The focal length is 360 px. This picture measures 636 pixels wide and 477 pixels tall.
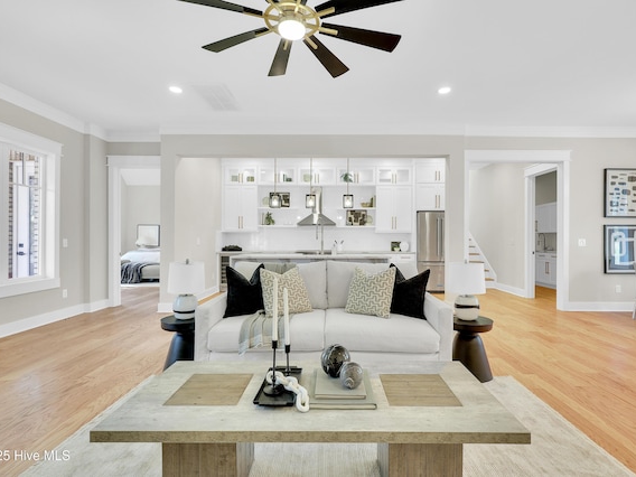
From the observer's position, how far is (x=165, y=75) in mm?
3944

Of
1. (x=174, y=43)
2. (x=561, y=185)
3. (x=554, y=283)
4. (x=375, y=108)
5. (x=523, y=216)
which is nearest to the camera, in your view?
(x=174, y=43)

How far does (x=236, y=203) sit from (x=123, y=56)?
4.44 m

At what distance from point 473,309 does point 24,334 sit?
4969 mm

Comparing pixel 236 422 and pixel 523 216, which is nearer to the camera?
pixel 236 422

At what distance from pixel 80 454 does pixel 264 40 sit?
10.7ft

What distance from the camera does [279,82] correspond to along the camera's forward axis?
406 centimetres

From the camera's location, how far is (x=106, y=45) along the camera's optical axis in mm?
3326

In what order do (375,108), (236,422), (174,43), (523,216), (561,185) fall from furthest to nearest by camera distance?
(523,216) → (561,185) → (375,108) → (174,43) → (236,422)

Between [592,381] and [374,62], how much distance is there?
3.43 meters

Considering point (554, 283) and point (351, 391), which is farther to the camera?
point (554, 283)

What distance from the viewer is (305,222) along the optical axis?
6.72 metres

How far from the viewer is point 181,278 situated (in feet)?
9.71

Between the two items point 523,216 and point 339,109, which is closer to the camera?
point 339,109

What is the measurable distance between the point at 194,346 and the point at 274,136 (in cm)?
355

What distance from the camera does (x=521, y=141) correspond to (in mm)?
5552

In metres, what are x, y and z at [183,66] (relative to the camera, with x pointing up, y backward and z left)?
(1.75, -3.74, 1.37)

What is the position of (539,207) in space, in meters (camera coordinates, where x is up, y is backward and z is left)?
(0.80, -9.21, -5.73)

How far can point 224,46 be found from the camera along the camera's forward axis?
2358 mm

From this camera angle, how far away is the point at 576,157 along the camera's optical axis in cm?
559

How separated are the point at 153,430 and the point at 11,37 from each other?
3.70m

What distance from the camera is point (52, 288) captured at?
496 centimetres

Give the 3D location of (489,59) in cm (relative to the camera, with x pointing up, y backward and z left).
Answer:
(173, -347, -167)
